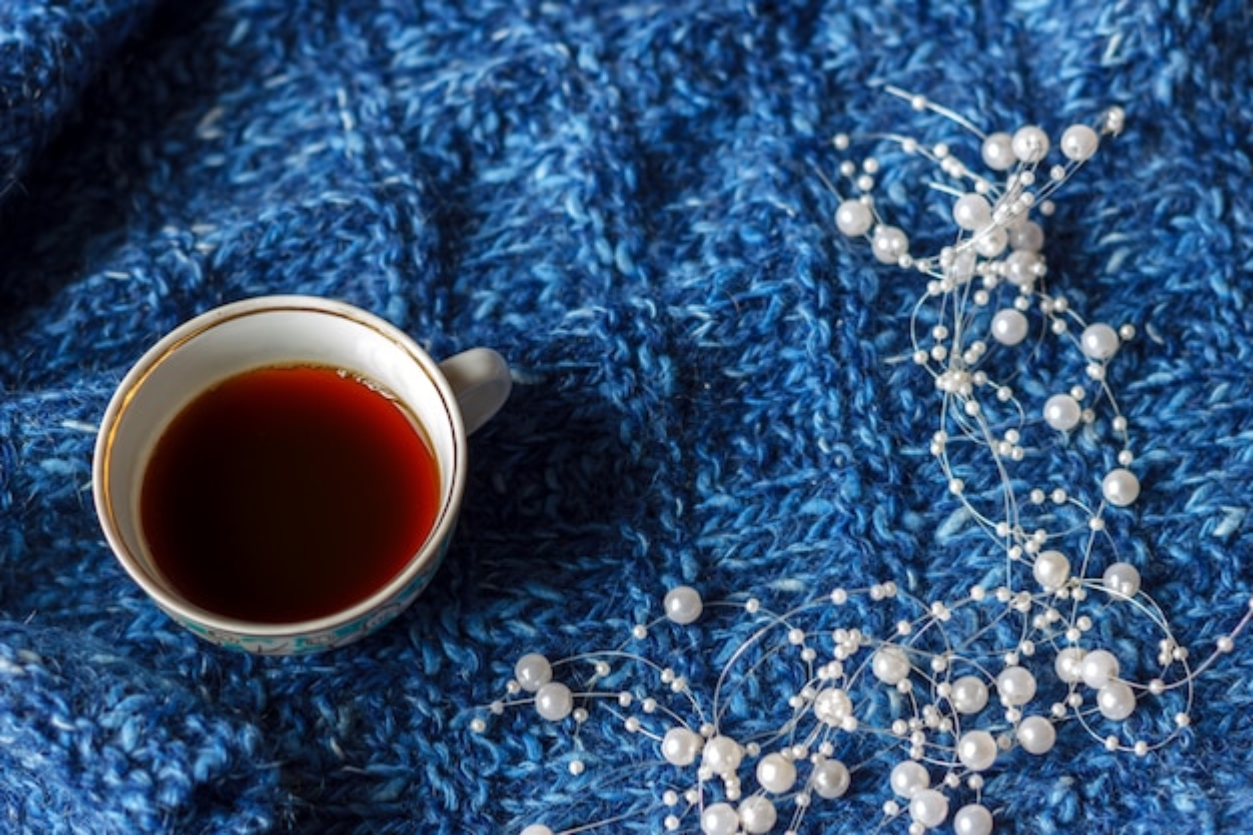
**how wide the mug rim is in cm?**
The mug rim: about 8.4cm.

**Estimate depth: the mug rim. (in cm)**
Around 54.3cm.

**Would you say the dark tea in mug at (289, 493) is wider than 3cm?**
yep

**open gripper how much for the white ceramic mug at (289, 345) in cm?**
Close to 8.3cm.

